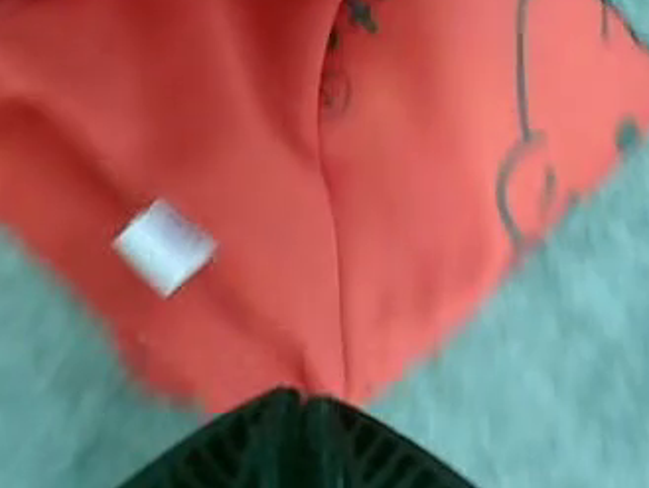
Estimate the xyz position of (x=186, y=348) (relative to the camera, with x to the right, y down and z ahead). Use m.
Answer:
(-0.034, 0.026, 0.226)

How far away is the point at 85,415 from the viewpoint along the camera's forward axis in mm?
237

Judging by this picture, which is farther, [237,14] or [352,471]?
[237,14]

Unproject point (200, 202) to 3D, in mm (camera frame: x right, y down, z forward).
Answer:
(-30, -10, 220)

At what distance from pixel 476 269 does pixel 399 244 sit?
0.071 feet

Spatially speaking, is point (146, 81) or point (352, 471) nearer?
point (352, 471)

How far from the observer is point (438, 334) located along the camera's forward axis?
232 millimetres

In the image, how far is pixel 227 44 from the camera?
0.221m

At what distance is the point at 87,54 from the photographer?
0.225 metres

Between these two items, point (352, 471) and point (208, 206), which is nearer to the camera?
point (352, 471)

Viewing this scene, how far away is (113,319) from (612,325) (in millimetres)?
130

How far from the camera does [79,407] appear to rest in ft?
0.779

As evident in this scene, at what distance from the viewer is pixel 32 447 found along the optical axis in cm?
23.7

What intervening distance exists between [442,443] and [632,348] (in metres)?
0.057

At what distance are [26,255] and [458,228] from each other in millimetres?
112

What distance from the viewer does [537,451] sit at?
23.4 centimetres

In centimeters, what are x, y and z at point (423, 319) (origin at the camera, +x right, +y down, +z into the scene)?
(2.5, 1.9, 22.9)

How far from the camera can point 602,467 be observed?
0.234m

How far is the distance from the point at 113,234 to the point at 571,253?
0.119 metres

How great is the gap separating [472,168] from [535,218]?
2.3 cm

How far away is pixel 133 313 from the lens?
0.228m
